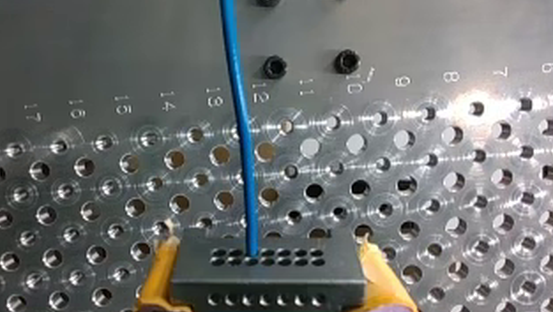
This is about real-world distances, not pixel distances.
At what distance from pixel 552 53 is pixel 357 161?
0.091m

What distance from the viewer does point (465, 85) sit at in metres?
0.229

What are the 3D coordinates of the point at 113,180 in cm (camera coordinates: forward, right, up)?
(23.3, -7.2, -1.1)

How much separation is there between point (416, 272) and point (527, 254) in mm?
48

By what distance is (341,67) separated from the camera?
224 mm

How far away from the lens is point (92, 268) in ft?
0.777

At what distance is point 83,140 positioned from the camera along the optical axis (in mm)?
232

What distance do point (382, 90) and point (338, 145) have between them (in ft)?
0.097

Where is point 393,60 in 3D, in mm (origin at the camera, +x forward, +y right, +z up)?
(228, 49, 40)

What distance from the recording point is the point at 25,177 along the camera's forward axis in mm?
233

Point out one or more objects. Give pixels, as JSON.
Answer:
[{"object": "grey connector", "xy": [269, 272]}]

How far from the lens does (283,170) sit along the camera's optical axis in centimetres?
23.3

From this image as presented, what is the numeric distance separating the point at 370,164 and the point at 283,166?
1.48 inches

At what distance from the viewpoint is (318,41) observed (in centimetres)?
22.7

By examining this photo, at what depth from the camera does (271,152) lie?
9.13 inches
